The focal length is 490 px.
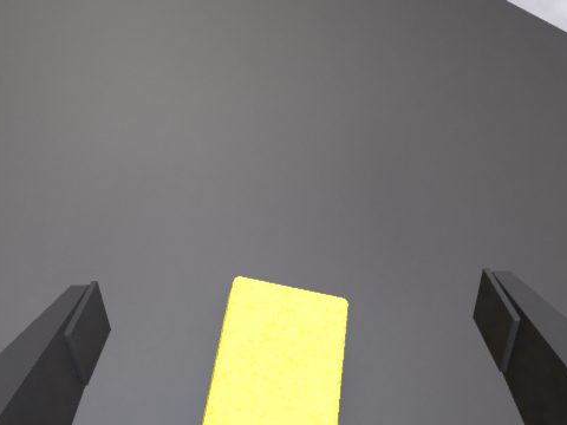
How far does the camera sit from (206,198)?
284 millimetres

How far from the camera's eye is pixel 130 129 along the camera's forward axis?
295 millimetres

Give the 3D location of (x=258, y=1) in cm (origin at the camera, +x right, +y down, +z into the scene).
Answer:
(-1.9, -15.8, 36.6)

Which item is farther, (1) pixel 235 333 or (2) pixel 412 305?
(2) pixel 412 305

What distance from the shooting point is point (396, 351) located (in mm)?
266

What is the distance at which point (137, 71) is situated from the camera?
12.42 inches

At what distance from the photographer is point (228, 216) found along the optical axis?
0.925ft

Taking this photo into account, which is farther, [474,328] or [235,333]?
[474,328]

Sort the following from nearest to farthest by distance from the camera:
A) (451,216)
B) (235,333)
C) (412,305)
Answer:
(235,333)
(412,305)
(451,216)

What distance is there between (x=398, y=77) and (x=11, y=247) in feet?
0.902

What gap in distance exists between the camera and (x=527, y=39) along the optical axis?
0.409m

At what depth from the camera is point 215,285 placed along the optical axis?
26.2 centimetres

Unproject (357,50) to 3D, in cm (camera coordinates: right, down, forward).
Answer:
(5.5, -12.1, 36.4)

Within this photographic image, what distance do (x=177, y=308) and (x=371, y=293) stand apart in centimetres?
10.8

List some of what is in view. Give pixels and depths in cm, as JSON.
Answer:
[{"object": "sponge", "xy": [278, 358], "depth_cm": 21.6}]

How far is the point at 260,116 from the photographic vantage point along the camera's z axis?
0.319 meters

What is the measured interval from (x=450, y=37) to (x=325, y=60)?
0.115 metres

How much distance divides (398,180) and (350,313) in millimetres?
98
